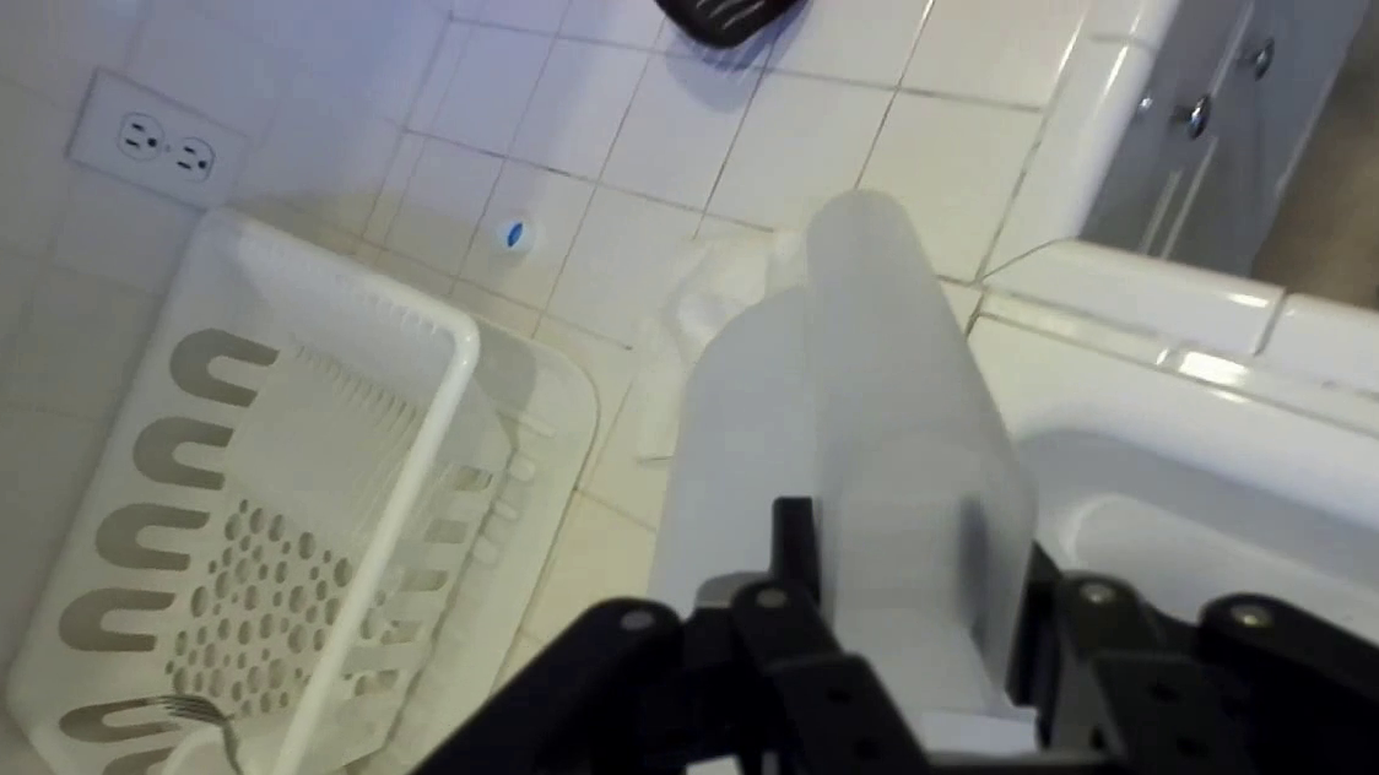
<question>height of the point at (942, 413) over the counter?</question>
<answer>359 mm</answer>
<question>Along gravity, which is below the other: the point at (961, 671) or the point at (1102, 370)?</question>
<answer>The point at (1102, 370)</answer>
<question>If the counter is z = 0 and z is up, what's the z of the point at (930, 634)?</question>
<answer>369 mm</answer>
